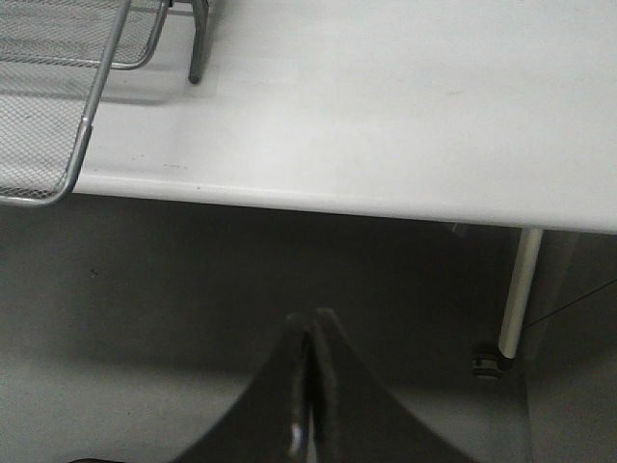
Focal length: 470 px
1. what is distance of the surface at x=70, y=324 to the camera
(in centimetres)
Approximately 108.0cm.
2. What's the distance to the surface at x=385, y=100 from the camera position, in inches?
That's 17.5in.
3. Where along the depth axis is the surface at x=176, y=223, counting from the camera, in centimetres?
Roughly 116.4cm from the viewpoint.
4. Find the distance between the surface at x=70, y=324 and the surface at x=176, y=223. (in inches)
Best guess: 12.8in.
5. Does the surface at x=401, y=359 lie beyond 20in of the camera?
Yes
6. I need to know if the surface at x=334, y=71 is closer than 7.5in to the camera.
No
